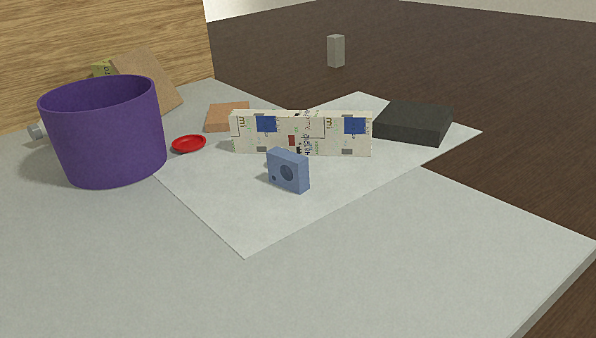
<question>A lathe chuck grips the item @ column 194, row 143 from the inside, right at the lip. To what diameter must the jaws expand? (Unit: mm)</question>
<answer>about 52 millimetres</answer>
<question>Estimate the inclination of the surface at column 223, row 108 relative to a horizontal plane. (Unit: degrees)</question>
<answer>about 0 degrees</answer>
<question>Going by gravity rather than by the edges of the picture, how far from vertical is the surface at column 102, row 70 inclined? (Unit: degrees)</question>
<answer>about 0 degrees</answer>
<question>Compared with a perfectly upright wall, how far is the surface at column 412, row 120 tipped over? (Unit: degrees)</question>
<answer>about 90 degrees</answer>
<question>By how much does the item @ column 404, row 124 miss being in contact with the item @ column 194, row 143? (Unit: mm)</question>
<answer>about 293 millimetres</answer>
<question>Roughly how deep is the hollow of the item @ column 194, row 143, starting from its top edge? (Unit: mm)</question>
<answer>about 8 millimetres</answer>
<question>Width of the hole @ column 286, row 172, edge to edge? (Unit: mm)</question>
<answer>about 26 millimetres</answer>
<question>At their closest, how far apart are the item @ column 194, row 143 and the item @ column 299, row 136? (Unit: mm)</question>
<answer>about 57 millimetres</answer>
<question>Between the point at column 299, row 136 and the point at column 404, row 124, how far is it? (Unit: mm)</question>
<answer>about 179 millimetres</answer>
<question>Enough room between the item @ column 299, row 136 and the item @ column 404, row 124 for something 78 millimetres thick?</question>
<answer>no</answer>
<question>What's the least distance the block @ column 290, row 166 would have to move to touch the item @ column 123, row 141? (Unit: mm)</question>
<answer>about 189 millimetres</answer>
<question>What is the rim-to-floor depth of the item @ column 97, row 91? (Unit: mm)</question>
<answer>about 125 millimetres</answer>
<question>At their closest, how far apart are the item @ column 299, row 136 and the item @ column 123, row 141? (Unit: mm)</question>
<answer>about 109 millimetres</answer>
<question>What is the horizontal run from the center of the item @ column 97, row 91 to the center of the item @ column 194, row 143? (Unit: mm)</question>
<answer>about 122 millimetres</answer>
